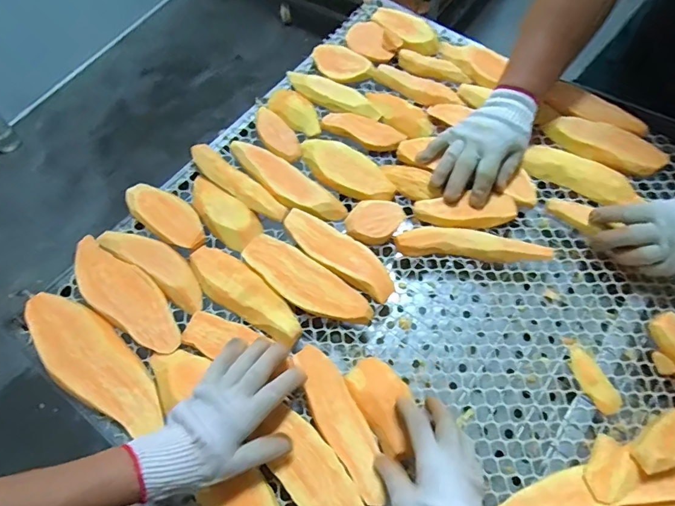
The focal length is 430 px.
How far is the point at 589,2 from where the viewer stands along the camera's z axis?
557 millimetres

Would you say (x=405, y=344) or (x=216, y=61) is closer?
(x=405, y=344)

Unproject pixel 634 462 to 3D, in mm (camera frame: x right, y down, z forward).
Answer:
(294, 208, 435)

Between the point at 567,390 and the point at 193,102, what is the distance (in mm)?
1805

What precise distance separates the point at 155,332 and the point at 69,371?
0.099 metres

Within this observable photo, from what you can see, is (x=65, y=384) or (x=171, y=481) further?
(x=65, y=384)

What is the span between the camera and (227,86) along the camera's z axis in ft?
6.163

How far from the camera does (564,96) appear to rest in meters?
0.667

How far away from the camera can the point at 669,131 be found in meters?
0.722

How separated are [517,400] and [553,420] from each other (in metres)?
0.040

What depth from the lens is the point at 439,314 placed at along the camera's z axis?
0.573 meters

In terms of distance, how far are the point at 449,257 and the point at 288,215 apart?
8.84 inches

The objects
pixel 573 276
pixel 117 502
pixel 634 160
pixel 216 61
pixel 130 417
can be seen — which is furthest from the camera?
pixel 216 61

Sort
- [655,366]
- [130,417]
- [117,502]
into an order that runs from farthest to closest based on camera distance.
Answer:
[655,366], [130,417], [117,502]

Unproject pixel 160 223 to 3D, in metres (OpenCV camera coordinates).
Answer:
(-0.233, -0.039, 0.561)

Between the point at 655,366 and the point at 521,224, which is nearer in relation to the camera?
the point at 655,366

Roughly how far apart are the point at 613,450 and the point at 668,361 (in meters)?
0.135

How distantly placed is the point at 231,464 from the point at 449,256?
365mm

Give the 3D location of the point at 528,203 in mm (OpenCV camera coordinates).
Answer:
(266, -68, 607)

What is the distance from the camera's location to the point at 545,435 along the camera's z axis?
0.475m

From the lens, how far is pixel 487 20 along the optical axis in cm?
193.6

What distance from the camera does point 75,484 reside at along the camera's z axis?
0.341m

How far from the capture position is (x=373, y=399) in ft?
1.575
